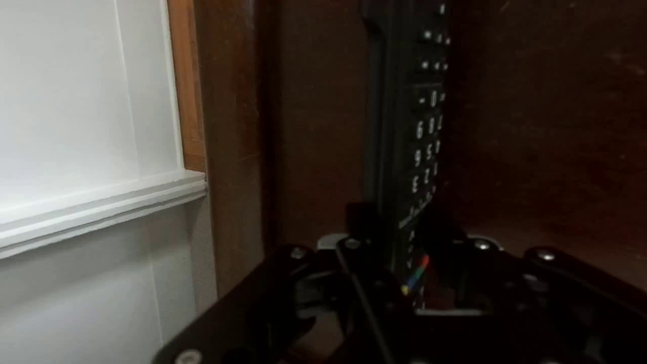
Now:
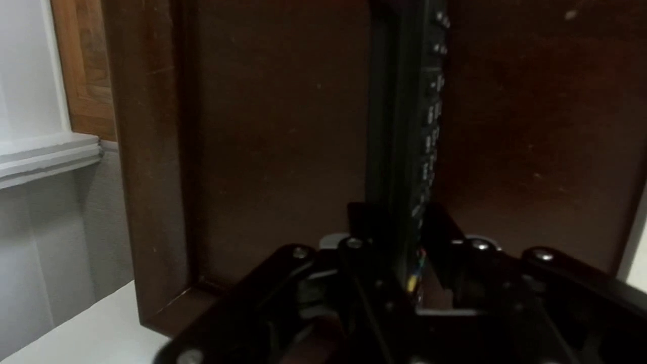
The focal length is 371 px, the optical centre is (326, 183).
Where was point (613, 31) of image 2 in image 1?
out of view
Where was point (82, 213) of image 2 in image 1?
[190, 241]
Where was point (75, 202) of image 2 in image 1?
[184, 231]
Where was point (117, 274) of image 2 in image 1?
[215, 298]
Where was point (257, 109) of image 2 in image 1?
[332, 190]
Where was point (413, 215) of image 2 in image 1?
moved
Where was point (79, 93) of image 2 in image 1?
[191, 136]
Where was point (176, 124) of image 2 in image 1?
[259, 201]
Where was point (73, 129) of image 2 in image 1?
[185, 167]
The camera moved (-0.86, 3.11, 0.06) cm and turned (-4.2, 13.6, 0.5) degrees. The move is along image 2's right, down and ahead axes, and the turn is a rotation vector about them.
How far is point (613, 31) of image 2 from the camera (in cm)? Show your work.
In image 1: out of view, so can't triangulate
Estimated depth ~ 14.2 cm
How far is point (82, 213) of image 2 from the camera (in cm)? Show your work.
In image 1: (190, 241)
Lens distortion: small
With the camera's turn undone = (190, 241) rotated by (4.2, -13.6, -0.5) degrees = (81, 221)
Parallax in y = 221 - 213 = 8 px, too small to triangulate
Estimated depth ~ 145.2 cm
